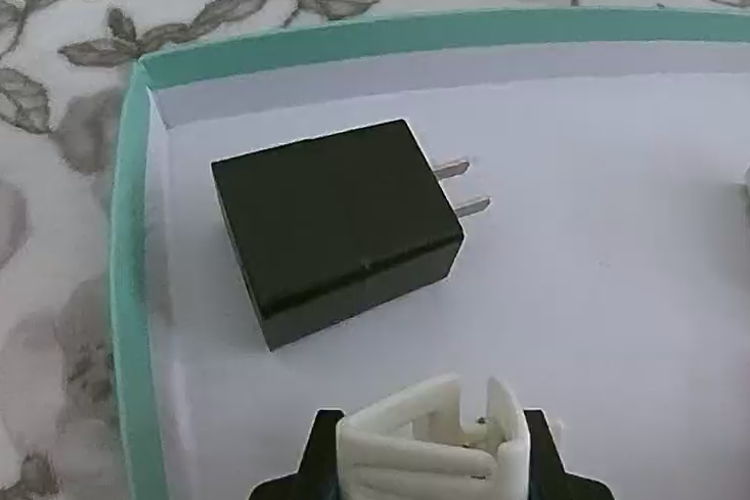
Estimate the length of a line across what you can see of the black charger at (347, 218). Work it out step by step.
Physical span ≈ 5.1 cm
Edge pixels: (236, 258), (440, 186)
Apparent span = √((440 - 236)² + (258 - 186)²) = 216 px
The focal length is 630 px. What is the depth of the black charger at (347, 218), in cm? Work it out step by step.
Depth = focal length × physical span / apparent span = 630 × 5.1 / 216 = 14.9 cm
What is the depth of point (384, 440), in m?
0.098
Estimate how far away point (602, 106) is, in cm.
20.1
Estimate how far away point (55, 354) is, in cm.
15.1
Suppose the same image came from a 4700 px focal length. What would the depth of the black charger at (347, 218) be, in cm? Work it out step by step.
Depth = focal length × physical span / apparent span = 4700 × 5.1 / 216 = 111.0 cm
